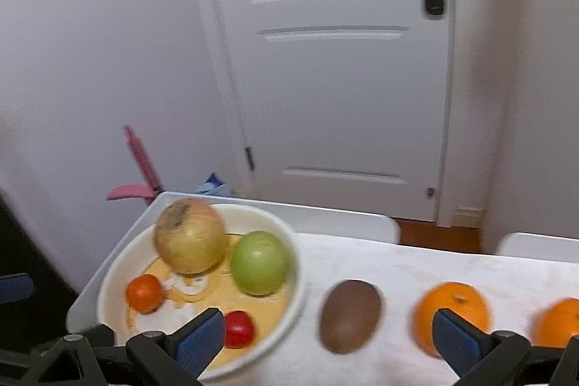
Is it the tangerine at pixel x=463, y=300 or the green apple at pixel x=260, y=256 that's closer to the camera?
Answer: The tangerine, I think.
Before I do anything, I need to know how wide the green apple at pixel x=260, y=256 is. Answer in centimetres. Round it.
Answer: Best guess: 5 cm.
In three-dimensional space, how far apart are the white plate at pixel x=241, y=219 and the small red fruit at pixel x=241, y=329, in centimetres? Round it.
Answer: 14 cm
